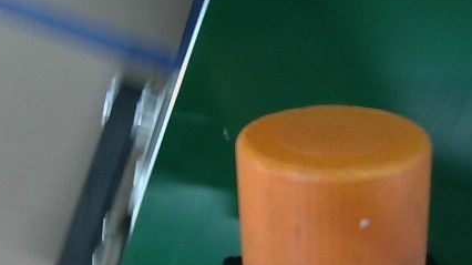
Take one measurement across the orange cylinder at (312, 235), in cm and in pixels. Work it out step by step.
Real span ≈ 4.3 cm
Endpoints: (242, 235), (427, 235)
Span in pixels = 427 − 242 = 185 px
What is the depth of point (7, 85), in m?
0.248
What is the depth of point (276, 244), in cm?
11.2
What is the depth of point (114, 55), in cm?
24.6
